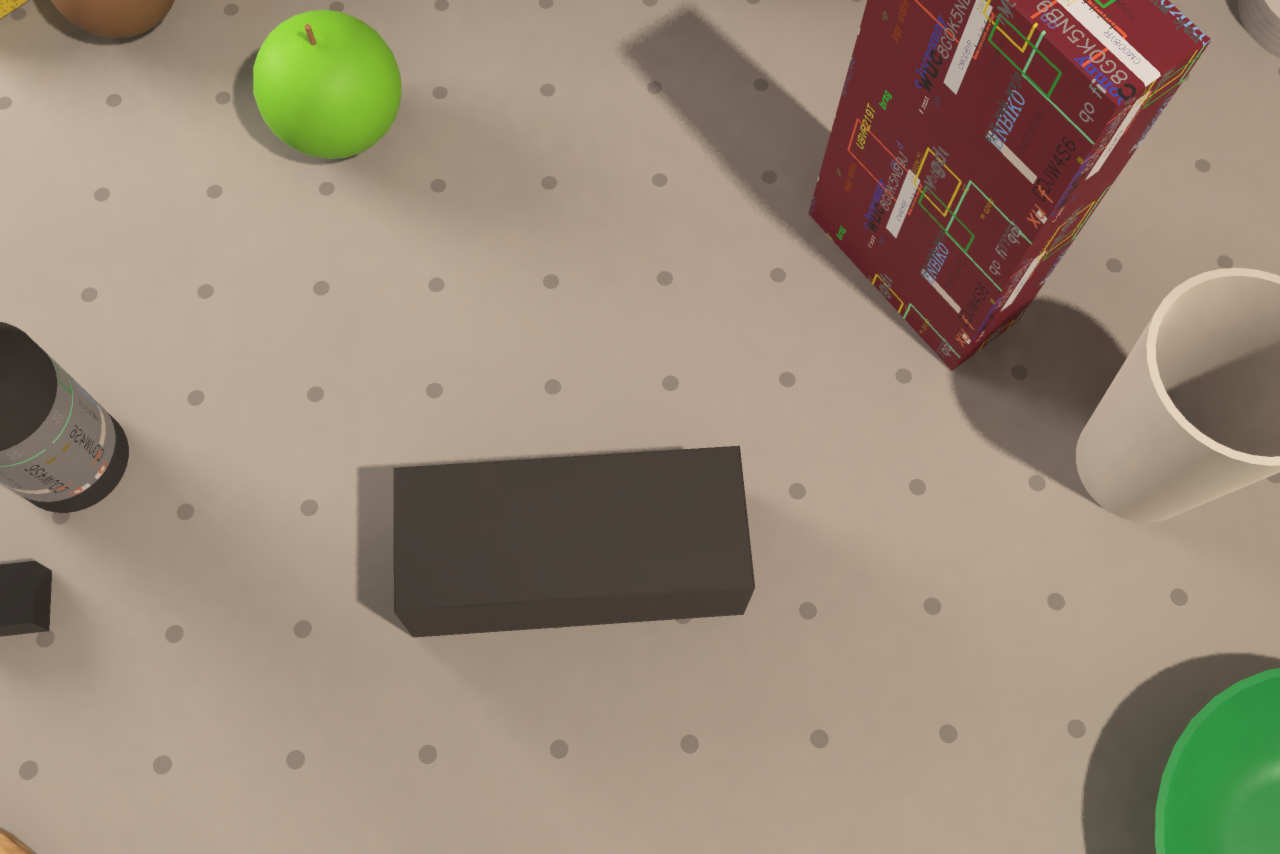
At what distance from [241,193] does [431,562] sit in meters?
0.208

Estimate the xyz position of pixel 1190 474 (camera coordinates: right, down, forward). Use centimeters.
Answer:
(18.9, 1.6, 43.2)

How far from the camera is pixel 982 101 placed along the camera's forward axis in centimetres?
40.0

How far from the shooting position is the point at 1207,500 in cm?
46.2

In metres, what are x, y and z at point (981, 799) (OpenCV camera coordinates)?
(0.126, 0.137, 0.464)

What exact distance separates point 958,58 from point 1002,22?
0.028m

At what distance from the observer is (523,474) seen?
1.500 ft

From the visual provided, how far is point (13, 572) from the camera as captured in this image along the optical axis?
1.549 feet

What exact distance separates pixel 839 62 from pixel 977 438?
190 millimetres

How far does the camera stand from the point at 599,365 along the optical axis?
52.3 centimetres

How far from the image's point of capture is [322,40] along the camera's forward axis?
1.673ft

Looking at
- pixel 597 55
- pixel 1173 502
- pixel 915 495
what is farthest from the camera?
pixel 597 55

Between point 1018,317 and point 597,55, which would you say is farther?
point 597,55

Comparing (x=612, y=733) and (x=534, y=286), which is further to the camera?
(x=534, y=286)

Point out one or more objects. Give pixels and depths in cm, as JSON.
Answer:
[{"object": "cup", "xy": [1206, 385], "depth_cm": 48.6}]

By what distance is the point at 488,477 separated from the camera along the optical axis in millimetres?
456

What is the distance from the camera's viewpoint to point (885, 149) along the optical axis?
465mm

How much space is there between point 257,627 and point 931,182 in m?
0.302
